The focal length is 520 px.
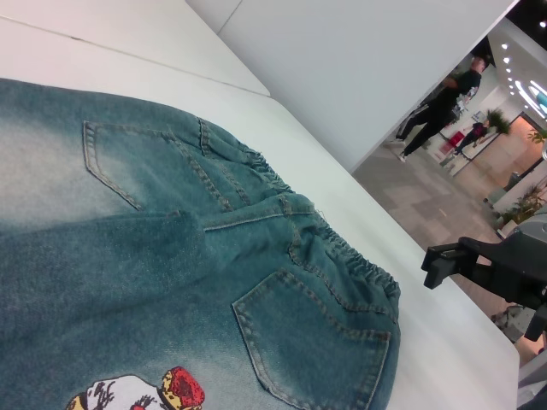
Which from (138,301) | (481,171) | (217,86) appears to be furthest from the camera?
(481,171)

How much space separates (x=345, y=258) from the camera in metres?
0.500

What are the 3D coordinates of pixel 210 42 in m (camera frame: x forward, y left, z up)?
(0.906, 0.099, 0.287)

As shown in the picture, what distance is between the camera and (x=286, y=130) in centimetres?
81.8

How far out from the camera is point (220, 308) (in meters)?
0.342

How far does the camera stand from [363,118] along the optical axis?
2.948 feet

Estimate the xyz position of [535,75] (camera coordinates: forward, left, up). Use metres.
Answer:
(4.661, -2.371, 1.173)

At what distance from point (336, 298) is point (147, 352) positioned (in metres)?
0.217

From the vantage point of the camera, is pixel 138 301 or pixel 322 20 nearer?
pixel 138 301

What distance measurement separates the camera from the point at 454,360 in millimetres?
572

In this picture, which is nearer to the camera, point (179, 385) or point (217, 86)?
point (179, 385)

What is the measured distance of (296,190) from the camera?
63.7 centimetres

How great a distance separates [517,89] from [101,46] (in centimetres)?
491.2

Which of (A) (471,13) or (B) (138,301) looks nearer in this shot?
(B) (138,301)

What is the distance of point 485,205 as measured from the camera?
5012 mm

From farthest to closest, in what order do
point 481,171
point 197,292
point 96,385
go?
point 481,171, point 197,292, point 96,385

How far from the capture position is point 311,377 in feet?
1.161

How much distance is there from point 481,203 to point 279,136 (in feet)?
15.463

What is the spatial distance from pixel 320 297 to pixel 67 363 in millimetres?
242

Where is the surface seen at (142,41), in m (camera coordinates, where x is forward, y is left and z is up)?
(0.657, 0.157, 0.209)

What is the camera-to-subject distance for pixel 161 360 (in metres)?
0.278

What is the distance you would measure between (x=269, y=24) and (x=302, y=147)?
28.6 cm

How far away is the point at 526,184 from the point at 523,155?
10.67 inches
